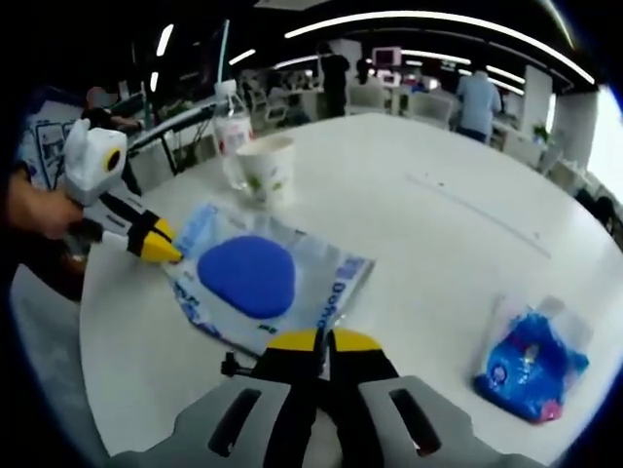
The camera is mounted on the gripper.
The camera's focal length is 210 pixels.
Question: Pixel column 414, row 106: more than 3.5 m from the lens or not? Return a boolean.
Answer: False

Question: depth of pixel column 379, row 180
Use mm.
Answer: 308 mm

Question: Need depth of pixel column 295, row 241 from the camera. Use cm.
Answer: 20.3 cm

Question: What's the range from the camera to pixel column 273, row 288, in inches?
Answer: 6.4 in

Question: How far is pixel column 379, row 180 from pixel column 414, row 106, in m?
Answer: 2.423 m

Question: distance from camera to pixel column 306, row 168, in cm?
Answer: 35.6 cm

